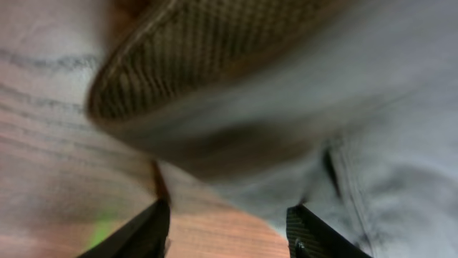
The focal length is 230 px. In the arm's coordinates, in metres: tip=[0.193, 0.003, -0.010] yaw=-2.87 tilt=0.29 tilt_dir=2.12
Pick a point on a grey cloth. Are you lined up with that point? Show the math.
Grey cloth: pixel (355, 97)
Going straight down, the gripper lands at: (226, 201)
Error right in the picture ~ 0.037 m
Error up in the picture ~ 0.052 m
Picture right, in the arm's axes = (cos(yaw), sin(yaw)) = (cos(-2.87), sin(-2.87)) = (-0.963, -0.268)
Picture up, in the arm's axes = (-sin(yaw), cos(yaw)) = (0.268, -0.963)
Move = error right * picture right + error up * picture up = 0.037 * (-0.963, -0.268) + 0.052 * (0.268, -0.963) = (-0.022, -0.060) m
Target = tip + move = (0.193, 0.003) + (-0.022, -0.060) = (0.171, -0.057) m
Distance to move = sqrt((-0.022)**2 + (-0.060)**2) = 0.064 m
Lined up (within 0.02 m)? 0.064 >= 0.02, so no
